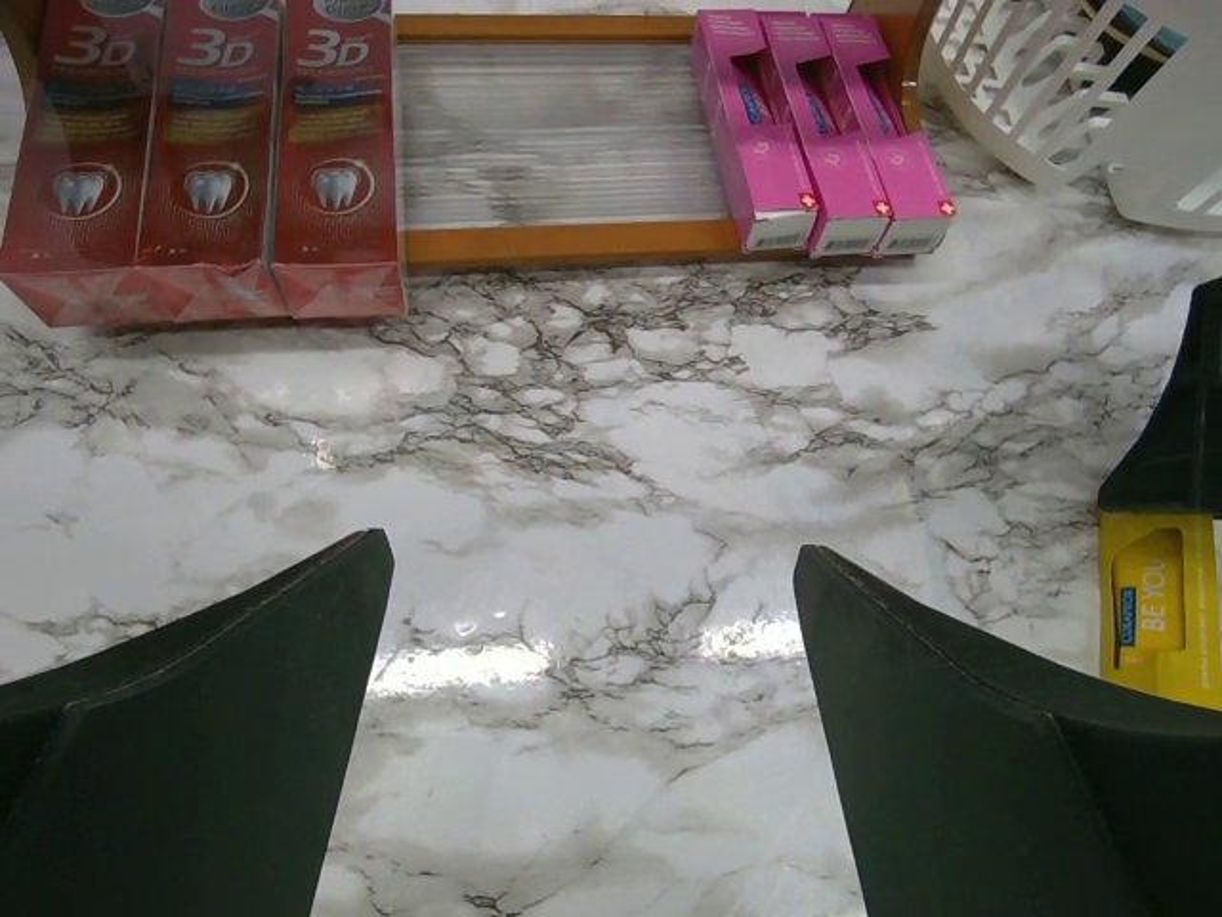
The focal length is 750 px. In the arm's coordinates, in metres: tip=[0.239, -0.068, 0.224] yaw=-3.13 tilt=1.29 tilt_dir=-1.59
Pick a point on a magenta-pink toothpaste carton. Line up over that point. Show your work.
Magenta-pink toothpaste carton: at (923, 211)
Going straight down, the gripper lands at: (554, 691)
Gap right in the picture: about 0.189 m
Gap up in the picture: about 0.241 m
Picture right, in the arm's axes = (cos(yaw), sin(yaw)) = (cos(-3.13), sin(-3.13)) = (-1.000, -0.012)
Picture up, in the arm's axes = (-sin(yaw), cos(yaw)) = (0.012, -1.000)
Move = gap right * picture right + gap up * picture up = 0.189 * (-1.000, -0.012) + 0.241 * (0.012, -1.000) = (-0.186, -0.243) m
New position = tip + move = (0.239, -0.068) + (-0.186, -0.243) = (0.053, -0.311) m
Distance to move = sqrt((-0.186)^2 + (-0.243)^2) = 0.306 m
Lined up already (within 0.02 m)? 0.306 >= 0.02, so no
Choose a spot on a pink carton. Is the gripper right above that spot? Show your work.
Pink carton: at (760, 163)
Going straight down, the gripper lands at: (554, 691)
Gap right in the picture: about 0.101 m
Gap up in the picture: about 0.264 m
Picture right, in the arm's axes = (cos(yaw), sin(yaw)) = (cos(-3.13), sin(-3.13)) = (-1.000, -0.012)
Picture up, in the arm's axes = (-sin(yaw), cos(yaw)) = (0.012, -1.000)
Move = gap right * picture right + gap up * picture up = 0.101 * (-1.000, -0.012) + 0.264 * (0.012, -1.000) = (-0.098, -0.265) m
New position = tip + move = (0.239, -0.068) + (-0.098, -0.265) = (0.141, -0.333) m
Distance to move = sqrt((-0.098)^2 + (-0.265)^2) = 0.283 m
Lined up (within 0.02 m)? 0.283 >= 0.02, so no
